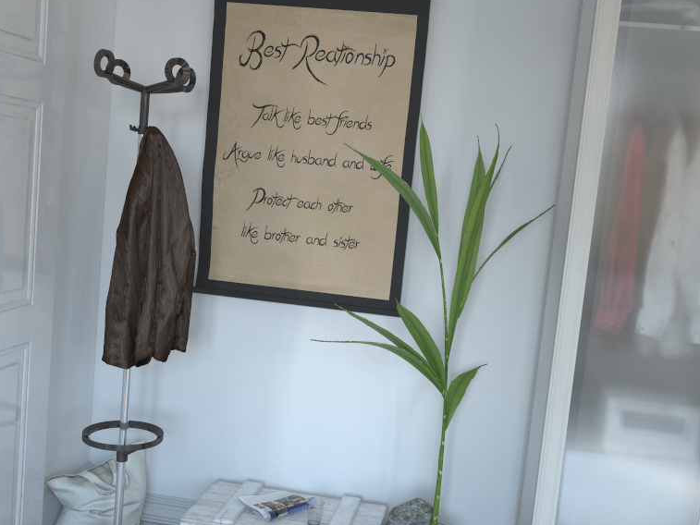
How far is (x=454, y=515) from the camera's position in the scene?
295cm

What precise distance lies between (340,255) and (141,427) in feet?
2.94

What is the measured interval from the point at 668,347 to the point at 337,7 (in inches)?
97.3

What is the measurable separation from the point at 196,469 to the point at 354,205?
3.84 ft

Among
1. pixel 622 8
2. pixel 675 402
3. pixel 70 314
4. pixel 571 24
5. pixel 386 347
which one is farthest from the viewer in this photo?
pixel 622 8

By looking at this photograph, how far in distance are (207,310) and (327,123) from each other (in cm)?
82

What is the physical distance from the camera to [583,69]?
226 centimetres

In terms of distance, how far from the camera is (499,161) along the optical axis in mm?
2823

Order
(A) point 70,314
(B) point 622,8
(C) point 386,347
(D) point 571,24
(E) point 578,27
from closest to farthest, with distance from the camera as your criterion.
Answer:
(C) point 386,347 < (E) point 578,27 < (D) point 571,24 < (A) point 70,314 < (B) point 622,8

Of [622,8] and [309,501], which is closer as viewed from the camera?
[309,501]

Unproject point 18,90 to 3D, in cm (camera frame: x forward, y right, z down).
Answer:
(233, -93, -48)

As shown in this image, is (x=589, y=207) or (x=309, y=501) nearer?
(x=589, y=207)

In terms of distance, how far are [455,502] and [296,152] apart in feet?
4.54

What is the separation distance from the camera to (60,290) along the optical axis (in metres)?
2.84

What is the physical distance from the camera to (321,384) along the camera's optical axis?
9.84 ft

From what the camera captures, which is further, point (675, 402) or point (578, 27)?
point (675, 402)

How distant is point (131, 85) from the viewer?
8.24 feet

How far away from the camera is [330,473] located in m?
3.02

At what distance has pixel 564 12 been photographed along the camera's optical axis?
2.74 metres

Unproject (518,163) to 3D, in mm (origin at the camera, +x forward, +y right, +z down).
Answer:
(2812, 580, -342)

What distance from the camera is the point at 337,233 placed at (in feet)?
9.55

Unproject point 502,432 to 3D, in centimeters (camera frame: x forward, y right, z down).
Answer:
(290, 54, 60)

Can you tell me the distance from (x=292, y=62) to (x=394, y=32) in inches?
14.5
